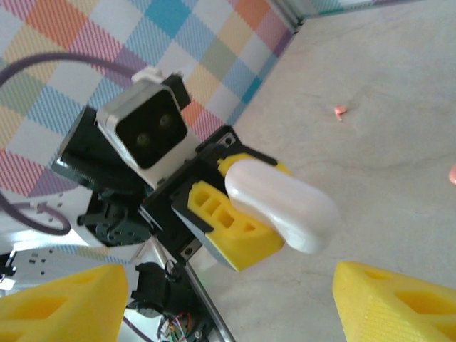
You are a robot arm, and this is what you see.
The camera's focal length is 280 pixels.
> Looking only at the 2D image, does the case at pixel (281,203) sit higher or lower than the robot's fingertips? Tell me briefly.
The case at pixel (281,203) is higher in the 2D image.
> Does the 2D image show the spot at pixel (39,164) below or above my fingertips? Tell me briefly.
In the 2D image, the spot at pixel (39,164) is above the fingertips.
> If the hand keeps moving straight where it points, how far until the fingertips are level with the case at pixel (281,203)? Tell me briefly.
To be level with the case at pixel (281,203), the gripper must still advance 40 mm.
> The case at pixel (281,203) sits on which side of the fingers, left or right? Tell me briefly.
To center on the case at pixel (281,203), the arm must translate right.
